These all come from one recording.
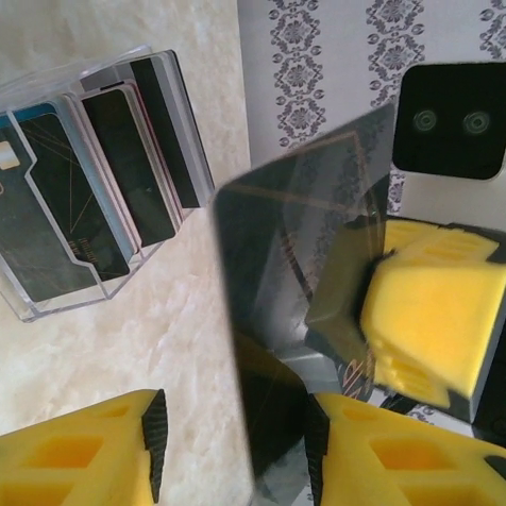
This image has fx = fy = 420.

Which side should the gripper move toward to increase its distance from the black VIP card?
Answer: Right
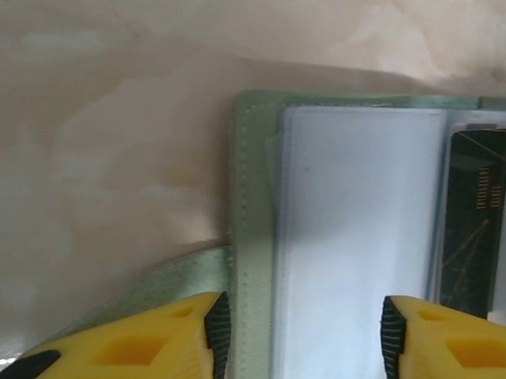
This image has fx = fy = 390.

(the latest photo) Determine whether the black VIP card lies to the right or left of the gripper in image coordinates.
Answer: Right
